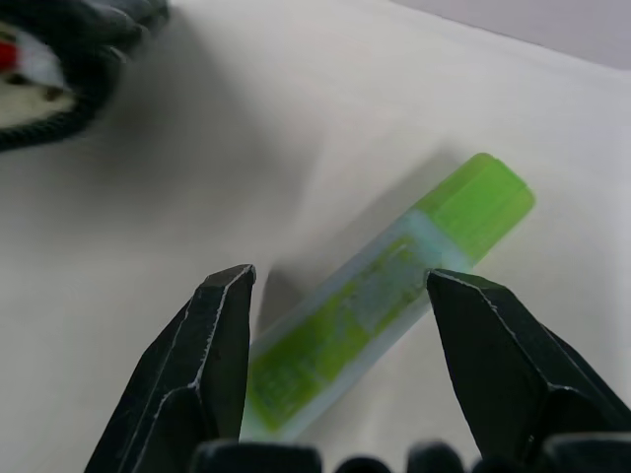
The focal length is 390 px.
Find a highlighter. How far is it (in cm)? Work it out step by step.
Pixel: (394, 296)
Edges: (342, 267), (404, 332)
Span in the image = sqrt((404 - 342)^2 + (332 - 267)^2) = 90 px
Actual span: about 2.5 cm
Distance = focal length * actual span / span in the image = 390 * 2.5 / 90 = 10.8 cm
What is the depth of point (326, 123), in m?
0.156
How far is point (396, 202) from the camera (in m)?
0.141
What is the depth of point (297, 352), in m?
0.101
